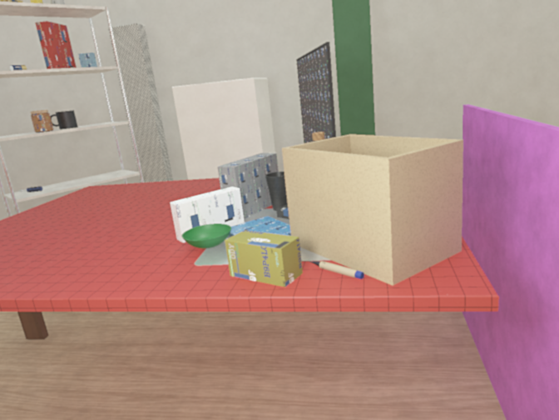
1. Is the spot at (405, 214) farther from the camera than the box near (207, 210)?
A) No
B) Yes
A) No
2. Next: the spot at (352, 239) or the spot at (435, 308), which is closer to the camera?
A) the spot at (435, 308)
B) the spot at (352, 239)
A) the spot at (435, 308)
3. From the camera, how far is the cup near (277, 189)?
A) 85.1 centimetres
B) 119.8 centimetres
C) 168.6 centimetres
D) 237.4 centimetres
B) 119.8 centimetres
4. Need depth of the spot at (81, 258) from the camera.
A) 54.3 centimetres
B) 102.1 centimetres
B) 102.1 centimetres
5. Could you estimate how far the spot at (427, 324) is from the camera?
A) 59.0 centimetres
B) 168.2 centimetres
C) 99.6 centimetres
B) 168.2 centimetres
